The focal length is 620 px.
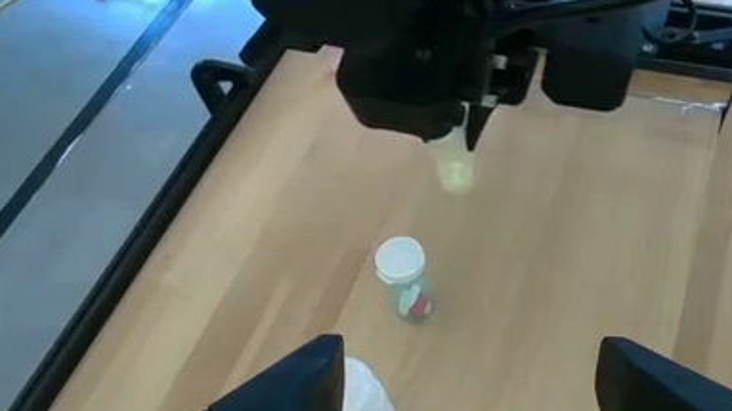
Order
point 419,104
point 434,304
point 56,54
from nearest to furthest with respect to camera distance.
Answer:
point 419,104 < point 434,304 < point 56,54

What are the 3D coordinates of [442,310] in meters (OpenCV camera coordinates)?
(0.047, 0.065, 0.375)

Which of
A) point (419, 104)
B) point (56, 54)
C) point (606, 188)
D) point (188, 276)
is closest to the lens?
point (419, 104)

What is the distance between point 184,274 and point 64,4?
7.867 feet

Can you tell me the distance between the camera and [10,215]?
77.45 inches

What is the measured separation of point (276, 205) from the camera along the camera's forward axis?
645 millimetres

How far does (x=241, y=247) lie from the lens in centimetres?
62.2

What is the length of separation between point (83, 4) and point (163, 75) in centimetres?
63.5

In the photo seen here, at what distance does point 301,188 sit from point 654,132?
353 millimetres

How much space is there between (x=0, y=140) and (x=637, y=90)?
2163mm

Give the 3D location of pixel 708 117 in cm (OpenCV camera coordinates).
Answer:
(24.0, -6.2, 42.2)

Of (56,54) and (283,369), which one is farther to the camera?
(56,54)

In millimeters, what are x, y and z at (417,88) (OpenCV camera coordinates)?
(22, -47, 258)

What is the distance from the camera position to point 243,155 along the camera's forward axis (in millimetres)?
695

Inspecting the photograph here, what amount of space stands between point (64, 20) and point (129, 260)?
227.5cm

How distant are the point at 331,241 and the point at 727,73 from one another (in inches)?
17.45

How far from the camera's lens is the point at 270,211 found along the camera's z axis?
0.642 metres

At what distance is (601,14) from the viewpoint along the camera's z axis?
28.0 centimetres

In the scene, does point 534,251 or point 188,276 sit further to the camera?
point 188,276

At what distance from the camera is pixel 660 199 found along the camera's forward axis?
39.0 cm

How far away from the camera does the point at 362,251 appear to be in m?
0.589

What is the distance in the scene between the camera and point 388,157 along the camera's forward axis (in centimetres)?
65.3

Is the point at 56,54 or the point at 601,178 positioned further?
the point at 56,54
